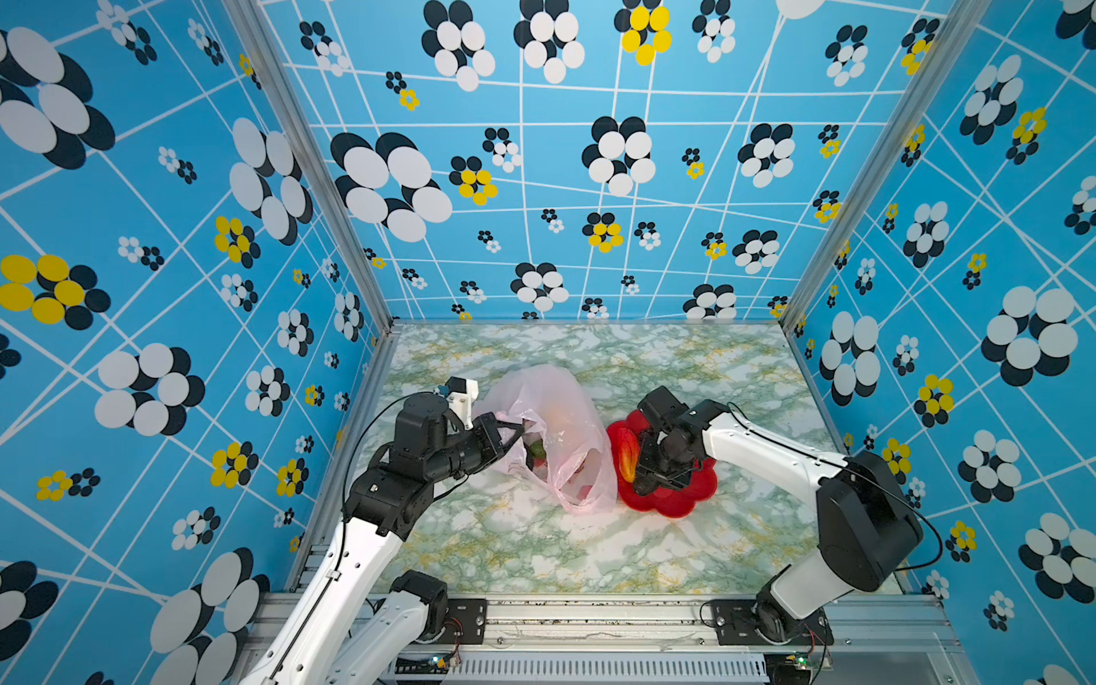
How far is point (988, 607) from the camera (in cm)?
68.2
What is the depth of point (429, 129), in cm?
86.9
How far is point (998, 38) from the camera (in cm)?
66.2
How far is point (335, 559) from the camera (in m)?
0.451
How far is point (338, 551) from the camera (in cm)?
45.6
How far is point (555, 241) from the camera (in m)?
1.070
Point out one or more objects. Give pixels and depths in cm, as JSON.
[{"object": "aluminium front rail frame", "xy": [530, 640], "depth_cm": 74.0}]
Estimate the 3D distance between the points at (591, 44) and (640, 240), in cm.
43.4
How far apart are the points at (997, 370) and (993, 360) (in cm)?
1.7
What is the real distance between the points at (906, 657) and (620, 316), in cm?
95.2
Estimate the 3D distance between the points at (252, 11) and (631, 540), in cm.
115.7
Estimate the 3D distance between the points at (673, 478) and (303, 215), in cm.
92.5
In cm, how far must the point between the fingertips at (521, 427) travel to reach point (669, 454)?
26.1
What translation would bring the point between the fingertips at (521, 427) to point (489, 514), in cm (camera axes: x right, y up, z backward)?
-8.3, -21.0, -17.1
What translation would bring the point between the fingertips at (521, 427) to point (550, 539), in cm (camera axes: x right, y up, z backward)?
4.6, -24.9, -14.0
